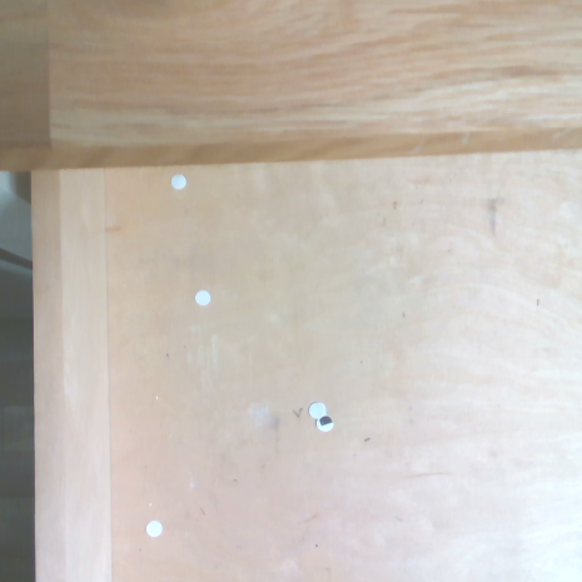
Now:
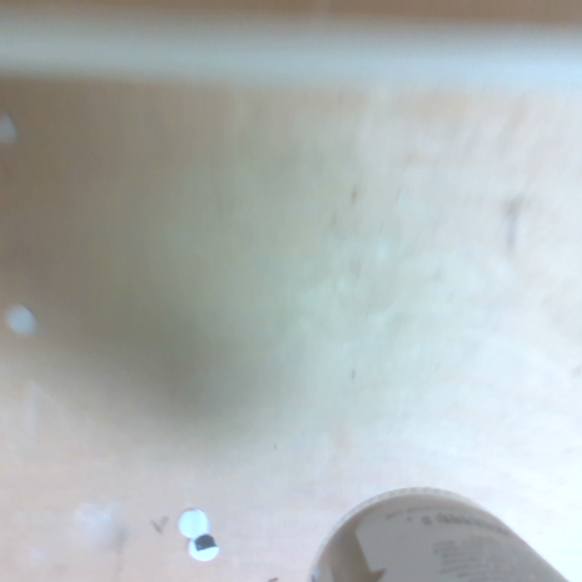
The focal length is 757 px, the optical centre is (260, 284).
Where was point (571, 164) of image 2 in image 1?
[524, 178]
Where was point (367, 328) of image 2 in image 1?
[410, 286]
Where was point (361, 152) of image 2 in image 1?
[398, 181]
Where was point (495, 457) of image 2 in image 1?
[493, 358]
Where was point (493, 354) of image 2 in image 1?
[487, 296]
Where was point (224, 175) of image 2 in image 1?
[318, 202]
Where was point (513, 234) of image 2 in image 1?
[493, 222]
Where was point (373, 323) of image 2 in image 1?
[413, 283]
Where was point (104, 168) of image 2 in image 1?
[247, 204]
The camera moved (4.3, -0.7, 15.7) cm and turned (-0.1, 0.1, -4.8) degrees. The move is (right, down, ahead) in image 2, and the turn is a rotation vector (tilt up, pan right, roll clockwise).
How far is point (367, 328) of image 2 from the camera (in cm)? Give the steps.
Same point in image 1: (410, 286)
Lens distortion: small
Without the rotation = (410, 286) rotated by (0.1, -0.1, 4.8) degrees = (408, 297)
Parallax in x = 408 - 367 = 41 px
Pixels from centre = 408 - 260 = 148 px
Depth = (focal length · move right - pixels from centre · move ahead) / parallax = (757 · 4.3 - 148 · 15.7) / 41 = (3255.1 - 2323.6) / 41 = 931.5 / 41 = 22.7 cm
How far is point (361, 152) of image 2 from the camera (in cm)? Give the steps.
Same point in image 1: (398, 181)
Lens distortion: small
Without the rotation = (398, 181) rotated by (0.1, -0.1, 4.8) degrees = (405, 192)
Parallax in x = 405 - 361 = 44 px
Pixels from centre = 405 - 260 = 145 px
Depth = (focal length · move right - pixels from centre · move ahead) / parallax = (757 · 4.3 - 145 · 15.7) / 44 = (3255.1 - 2276.5) / 44 = 978.6 / 44 = 22.2 cm
